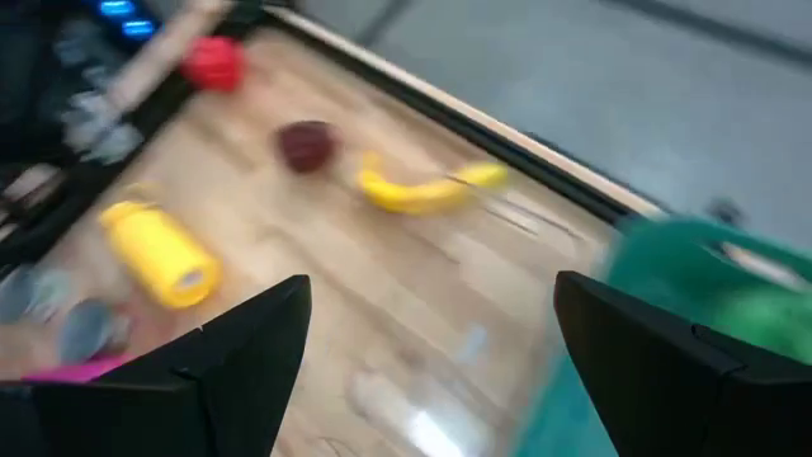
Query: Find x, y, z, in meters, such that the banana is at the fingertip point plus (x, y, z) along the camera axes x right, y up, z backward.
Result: 0.011, 0.063, -0.353
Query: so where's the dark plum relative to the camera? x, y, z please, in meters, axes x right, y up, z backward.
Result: -0.123, 0.102, -0.511
